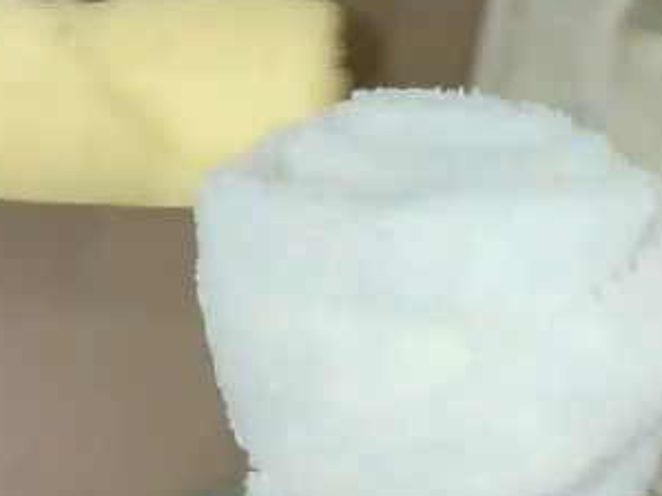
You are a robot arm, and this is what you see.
1. Which sits further from the lens, the spot at pixel (127, 200) or the spot at pixel (519, 180)?
The spot at pixel (127, 200).
2. Less than 0.8 meters between the lens and the spot at pixel (3, 463)? Write 1 for yes and 0 for no.
1
3. How far is the spot at pixel (89, 142) from me, looking through this camera?
~0.258 meters.
4. Tell me the distance from the viewpoint to the spot at pixel (257, 89).
~0.258 meters.
5. Please tell me the depth of the spot at pixel (652, 386) as seen from the camera.
~0.084 meters.
6. Distance of the spot at pixel (441, 173) relative to the spot at pixel (257, 89)?
~0.176 meters.
